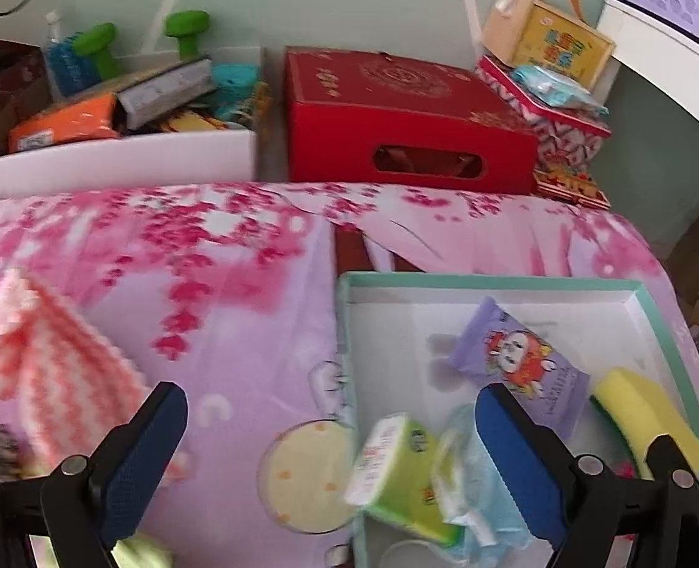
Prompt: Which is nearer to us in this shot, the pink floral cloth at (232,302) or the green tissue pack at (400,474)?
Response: The green tissue pack

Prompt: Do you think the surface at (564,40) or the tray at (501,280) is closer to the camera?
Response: The tray at (501,280)

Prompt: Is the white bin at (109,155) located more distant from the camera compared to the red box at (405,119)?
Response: No

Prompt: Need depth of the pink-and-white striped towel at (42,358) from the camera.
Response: 155 millimeters

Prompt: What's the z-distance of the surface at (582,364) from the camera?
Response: 254 millimeters

